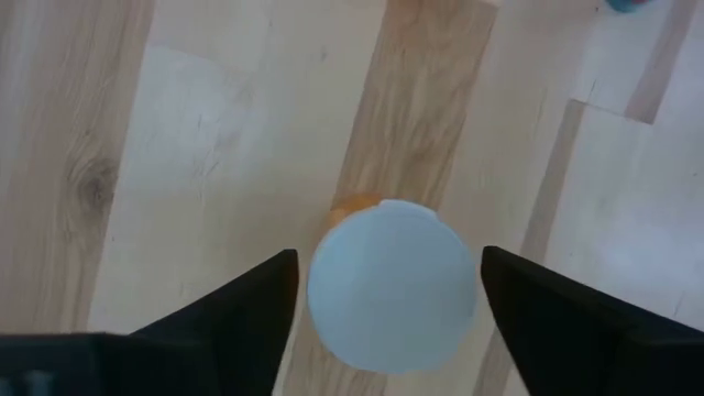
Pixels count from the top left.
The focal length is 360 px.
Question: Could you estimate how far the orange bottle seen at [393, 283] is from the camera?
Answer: 9.0 cm

